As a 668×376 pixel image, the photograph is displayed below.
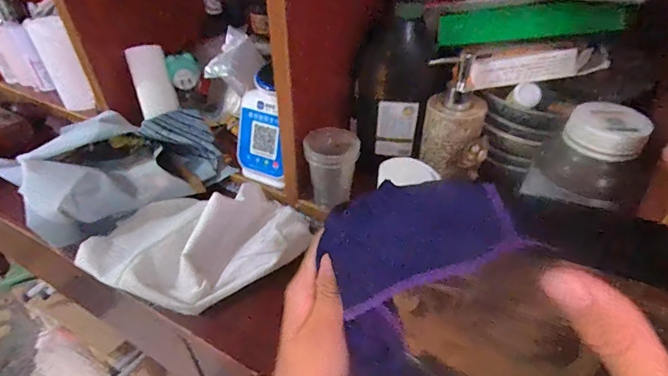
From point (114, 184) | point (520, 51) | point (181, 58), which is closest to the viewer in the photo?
point (520, 51)

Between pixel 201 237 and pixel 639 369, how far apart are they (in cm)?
38.2

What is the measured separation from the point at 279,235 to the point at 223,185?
0.546 ft

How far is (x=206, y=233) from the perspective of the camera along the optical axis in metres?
0.43

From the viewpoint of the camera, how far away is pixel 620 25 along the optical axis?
0.40 meters

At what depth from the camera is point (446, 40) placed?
1.561 ft

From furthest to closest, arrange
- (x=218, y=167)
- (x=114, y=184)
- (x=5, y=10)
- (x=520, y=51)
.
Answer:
(x=5, y=10) > (x=218, y=167) > (x=114, y=184) > (x=520, y=51)

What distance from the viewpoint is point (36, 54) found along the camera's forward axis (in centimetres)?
68.0

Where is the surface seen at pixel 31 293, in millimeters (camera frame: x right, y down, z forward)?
(-711, 247, 908)

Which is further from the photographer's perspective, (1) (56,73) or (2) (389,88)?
(1) (56,73)

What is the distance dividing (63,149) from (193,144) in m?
0.18

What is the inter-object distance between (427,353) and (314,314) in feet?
0.32

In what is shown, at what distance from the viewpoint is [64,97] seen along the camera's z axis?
2.587ft

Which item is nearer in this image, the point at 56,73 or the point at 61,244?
the point at 61,244

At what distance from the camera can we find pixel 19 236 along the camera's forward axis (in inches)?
48.87

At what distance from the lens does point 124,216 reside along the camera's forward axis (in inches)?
19.88

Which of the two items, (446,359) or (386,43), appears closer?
(446,359)

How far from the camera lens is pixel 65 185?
0.46 metres

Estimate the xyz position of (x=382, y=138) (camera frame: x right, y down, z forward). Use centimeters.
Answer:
(6.3, -6.5, 50.6)

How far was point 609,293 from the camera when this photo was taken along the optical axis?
0.14 metres

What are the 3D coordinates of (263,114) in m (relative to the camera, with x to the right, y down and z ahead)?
(-0.095, -0.100, 0.523)

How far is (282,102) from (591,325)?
0.36 m

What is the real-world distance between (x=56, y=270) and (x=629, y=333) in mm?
1578
